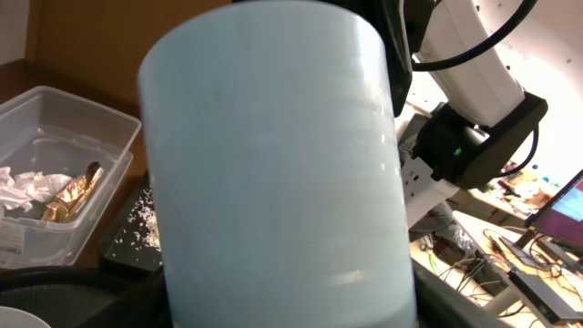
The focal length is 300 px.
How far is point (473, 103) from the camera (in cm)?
32.4
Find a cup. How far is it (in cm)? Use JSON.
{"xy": [272, 164], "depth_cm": 5.7}
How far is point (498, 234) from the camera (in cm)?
157.3
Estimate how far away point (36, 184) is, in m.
0.451
